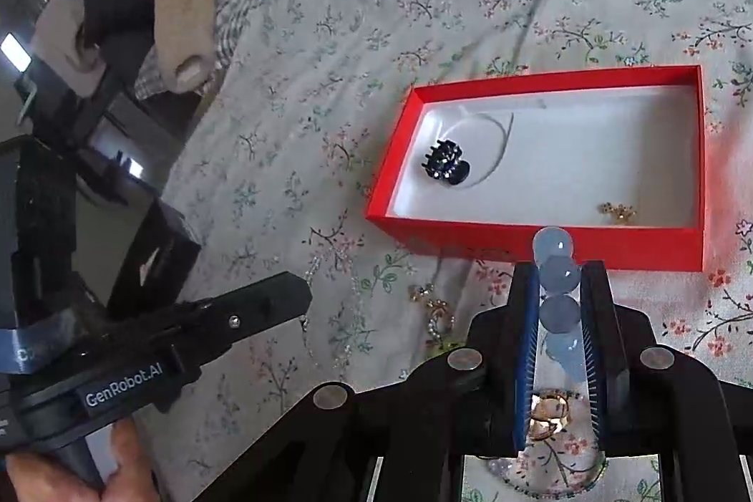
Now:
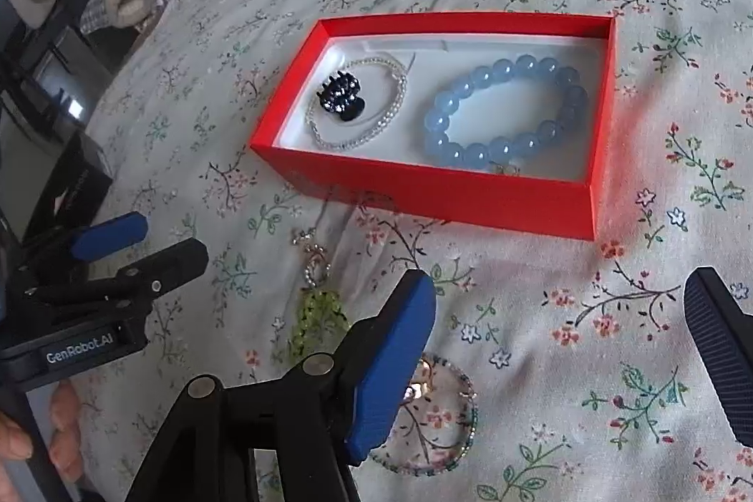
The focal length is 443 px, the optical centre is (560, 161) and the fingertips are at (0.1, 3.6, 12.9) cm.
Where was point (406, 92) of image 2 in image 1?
[509, 152]
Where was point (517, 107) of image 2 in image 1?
[619, 157]
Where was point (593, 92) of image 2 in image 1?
[691, 138]
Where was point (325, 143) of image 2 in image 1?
[437, 207]
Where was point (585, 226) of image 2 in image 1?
[695, 260]
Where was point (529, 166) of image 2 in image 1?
[638, 211]
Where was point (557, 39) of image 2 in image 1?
[649, 89]
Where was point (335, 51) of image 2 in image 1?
[431, 116]
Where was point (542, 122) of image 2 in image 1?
[644, 168]
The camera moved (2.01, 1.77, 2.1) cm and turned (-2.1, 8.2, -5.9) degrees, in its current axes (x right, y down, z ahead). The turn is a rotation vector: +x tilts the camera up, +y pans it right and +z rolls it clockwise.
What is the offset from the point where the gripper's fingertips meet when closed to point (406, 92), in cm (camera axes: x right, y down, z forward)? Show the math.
In image 1: (509, 152)
Lens distortion: too large to triangulate
Estimated depth ≈ 22.1 cm
Right of the camera ≈ -8.1 cm
Down from the camera ≈ -3.6 cm
From the fingertips = (right, down, depth) - fingertips = (-8.1, -3.6, 22.1) - (0.1, 3.6, 12.9) = (-8.2, -7.2, 9.2) cm
Is that point where the fingertips would close? no
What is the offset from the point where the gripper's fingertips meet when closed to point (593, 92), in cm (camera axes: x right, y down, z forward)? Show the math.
In image 1: (691, 138)
Lens distortion: small
With the camera's turn undone = (691, 138) rotated by (2.1, -8.2, 5.9) degrees = (627, 133)
Shift in y = 133 - 92 = 41 px
Pixels from centre = 133 - 161 = -28 px
Depth = (focal length × move down - pixels from centre × move ahead) / shift = (443 × 1.77 - (-28) × 2.1) / 41 = (784.11 - (-58.8)) / 41 = 842.91 / 41 = 20.6 cm
Right of the camera = (x - centre x) × depth / focal length = (593 - 560) × 20.6 / 443 = 1.5 cm
Down from the camera = (y - centre y) × depth / focal length = (92 - 161) × 20.6 / 443 = -3.2 cm
From the fingertips = (right, down, depth) - fingertips = (1.5, -3.2, 20.6) - (0.1, 3.6, 12.9) = (1.4, -6.8, 7.7) cm
Is that point where the fingertips would close? no
